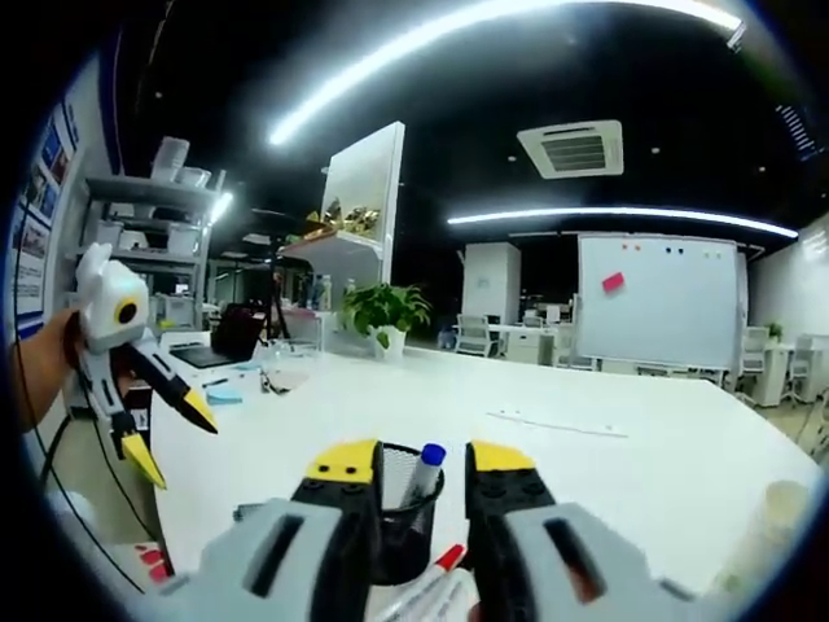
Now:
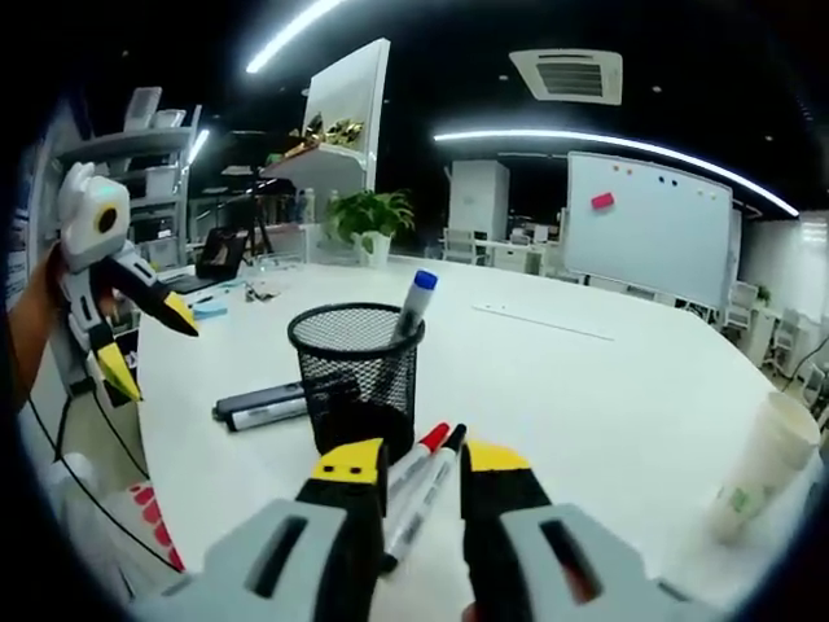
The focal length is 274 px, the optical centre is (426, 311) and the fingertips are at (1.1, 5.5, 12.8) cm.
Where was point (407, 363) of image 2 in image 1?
[425, 510]
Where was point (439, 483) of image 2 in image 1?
[452, 599]
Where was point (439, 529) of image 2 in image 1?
out of view
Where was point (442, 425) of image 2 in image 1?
[456, 547]
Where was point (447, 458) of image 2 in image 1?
[460, 577]
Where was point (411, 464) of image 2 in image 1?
[427, 583]
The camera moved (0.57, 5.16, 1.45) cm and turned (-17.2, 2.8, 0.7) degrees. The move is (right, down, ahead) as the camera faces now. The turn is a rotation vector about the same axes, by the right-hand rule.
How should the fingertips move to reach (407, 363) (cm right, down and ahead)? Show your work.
Same point in image 1: (425, 510)
Lens distortion: too large to triangulate
Depth by eye ~ 15.8 cm
Right of the camera = (x - centre x) * depth / focal length = (407 - 426) * 15.8 / 274 = -1.1 cm
Down from the camera = (y - centre y) * depth / focal length = (363 - 311) * 15.8 / 274 = 3.0 cm
Offset = (right, down, depth) - fingertips = (-1.1, 3.0, 15.8) - (1.1, 5.5, 12.8) = (-2.2, -2.5, 3.0) cm
Is that point where the fingertips would close? no
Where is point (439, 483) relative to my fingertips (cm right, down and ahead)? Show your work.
Same point in image 1: (452, 599)
Lens distortion: too large to triangulate
Depth by eye ~ 15.1 cm
Right of the camera ~ 0.8 cm
Down from the camera ~ 11.1 cm
Offset = (right, down, depth) - fingertips = (0.8, 11.1, 15.1) - (1.1, 5.5, 12.8) = (-0.3, 5.6, 2.3) cm
Is that point where the fingertips would close? no
